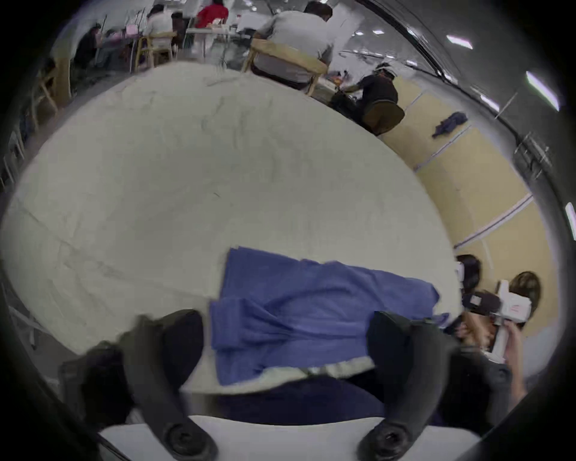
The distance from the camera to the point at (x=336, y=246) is 29.5 cm.
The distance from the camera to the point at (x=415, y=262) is 42.2 cm.
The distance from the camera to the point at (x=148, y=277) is 14.9 cm.
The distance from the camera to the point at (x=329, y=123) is 62.0 cm.
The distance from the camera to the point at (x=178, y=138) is 24.9 cm.
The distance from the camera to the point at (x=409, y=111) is 159.2 cm.
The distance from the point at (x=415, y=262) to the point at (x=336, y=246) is 33.4 cm.
